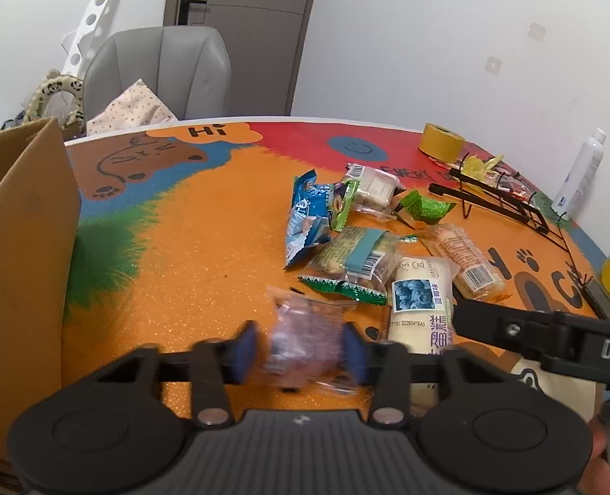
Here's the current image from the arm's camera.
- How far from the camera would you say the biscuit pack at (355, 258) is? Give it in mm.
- Looks like 188 mm.
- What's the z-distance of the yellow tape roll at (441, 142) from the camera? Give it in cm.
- Maybe 46.9 cm.
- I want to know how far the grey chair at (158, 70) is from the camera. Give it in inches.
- 29.6 in or so.
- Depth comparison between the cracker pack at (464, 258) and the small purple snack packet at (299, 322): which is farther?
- The cracker pack is further away.
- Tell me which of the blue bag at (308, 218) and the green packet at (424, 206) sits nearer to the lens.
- The blue bag is closer to the camera.
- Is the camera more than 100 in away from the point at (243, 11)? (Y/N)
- N
